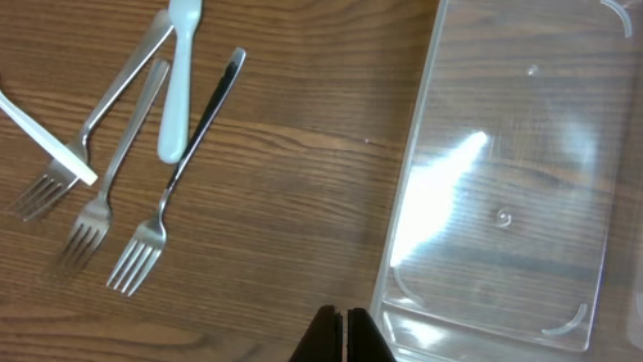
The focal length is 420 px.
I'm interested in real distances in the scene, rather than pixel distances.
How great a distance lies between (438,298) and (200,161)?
0.675 feet

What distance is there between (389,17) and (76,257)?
0.303 meters

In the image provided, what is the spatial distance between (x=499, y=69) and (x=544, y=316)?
19.1cm

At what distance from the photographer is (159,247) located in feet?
1.041

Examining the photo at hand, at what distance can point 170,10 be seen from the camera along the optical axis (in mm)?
336

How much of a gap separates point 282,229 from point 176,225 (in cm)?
8.0

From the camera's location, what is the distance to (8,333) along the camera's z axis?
12.40 inches

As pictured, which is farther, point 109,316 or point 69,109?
point 69,109

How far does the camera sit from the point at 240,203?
0.319 metres

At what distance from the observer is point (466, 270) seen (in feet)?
0.998

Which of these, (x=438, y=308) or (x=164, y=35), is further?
(x=164, y=35)

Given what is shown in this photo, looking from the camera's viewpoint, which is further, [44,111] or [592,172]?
[44,111]

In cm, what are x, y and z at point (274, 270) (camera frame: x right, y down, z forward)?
(-3.5, 6.6, 31.1)

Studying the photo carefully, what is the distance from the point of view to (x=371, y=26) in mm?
332

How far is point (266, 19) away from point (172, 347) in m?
0.259

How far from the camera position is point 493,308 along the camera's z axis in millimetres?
300

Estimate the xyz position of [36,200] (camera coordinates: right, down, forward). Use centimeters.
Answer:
(-21.5, 1.5, 32.6)

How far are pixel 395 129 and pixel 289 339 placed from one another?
6.91 inches

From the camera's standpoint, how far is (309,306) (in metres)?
0.307

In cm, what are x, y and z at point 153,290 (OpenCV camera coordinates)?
(-12.3, 8.1, 31.4)

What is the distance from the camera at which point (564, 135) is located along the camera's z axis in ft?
1.028
